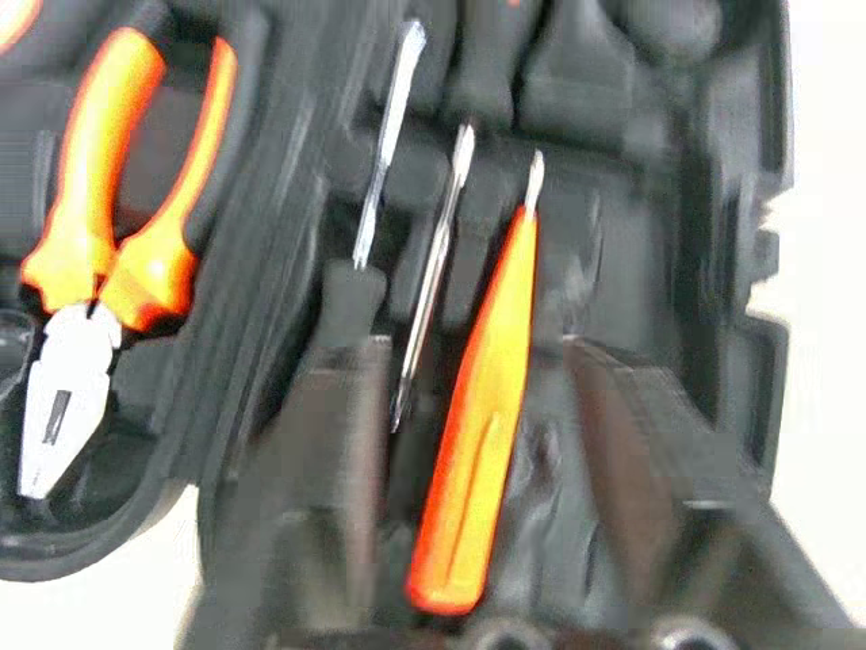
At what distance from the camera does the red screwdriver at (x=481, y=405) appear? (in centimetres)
13.7 cm, roughly.
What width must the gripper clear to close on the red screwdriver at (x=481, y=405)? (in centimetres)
Looks like 1.8 cm.
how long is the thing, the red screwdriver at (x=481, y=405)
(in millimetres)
Maybe 110 mm.
